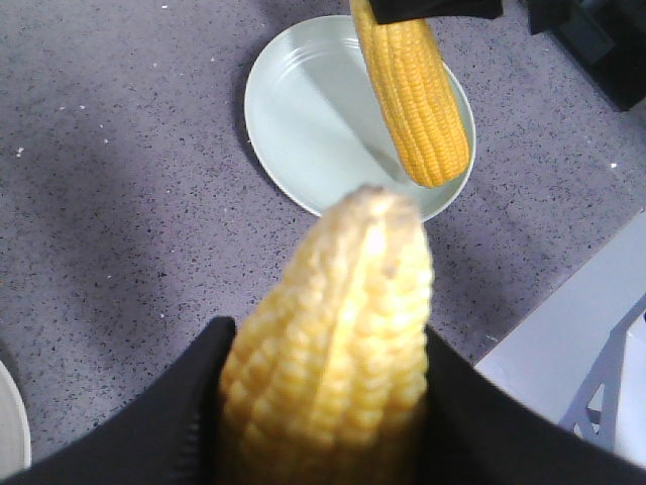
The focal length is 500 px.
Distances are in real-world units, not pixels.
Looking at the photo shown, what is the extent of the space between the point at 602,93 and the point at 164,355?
1.611 feet

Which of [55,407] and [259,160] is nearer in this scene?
[55,407]

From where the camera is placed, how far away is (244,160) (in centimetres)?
40.2

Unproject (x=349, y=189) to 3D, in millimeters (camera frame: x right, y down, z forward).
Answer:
(33, -23, 406)

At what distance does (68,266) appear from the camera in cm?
34.7

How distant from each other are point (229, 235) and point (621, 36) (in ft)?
1.59

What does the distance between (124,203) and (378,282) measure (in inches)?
12.67

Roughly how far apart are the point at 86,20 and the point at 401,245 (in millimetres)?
418

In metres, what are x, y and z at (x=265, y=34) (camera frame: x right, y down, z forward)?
(-0.039, -0.163, 0.448)

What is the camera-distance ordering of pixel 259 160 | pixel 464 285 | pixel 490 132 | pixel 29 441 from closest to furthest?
pixel 29 441 → pixel 259 160 → pixel 464 285 → pixel 490 132

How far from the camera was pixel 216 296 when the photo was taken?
1.187ft

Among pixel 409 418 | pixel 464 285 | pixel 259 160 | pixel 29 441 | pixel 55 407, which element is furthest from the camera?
pixel 464 285

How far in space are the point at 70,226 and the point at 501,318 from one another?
33.7 cm

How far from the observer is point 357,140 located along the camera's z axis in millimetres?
425

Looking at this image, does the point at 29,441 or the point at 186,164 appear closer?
the point at 29,441

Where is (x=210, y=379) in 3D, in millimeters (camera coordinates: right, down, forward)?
(-18, 29, 91)

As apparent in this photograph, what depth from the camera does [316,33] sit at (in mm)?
433

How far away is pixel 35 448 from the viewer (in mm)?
307

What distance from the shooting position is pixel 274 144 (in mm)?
398

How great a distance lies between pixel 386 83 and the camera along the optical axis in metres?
0.34

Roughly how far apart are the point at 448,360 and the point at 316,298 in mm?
30

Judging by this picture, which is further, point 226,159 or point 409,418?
point 226,159

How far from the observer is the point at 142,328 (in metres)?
0.34
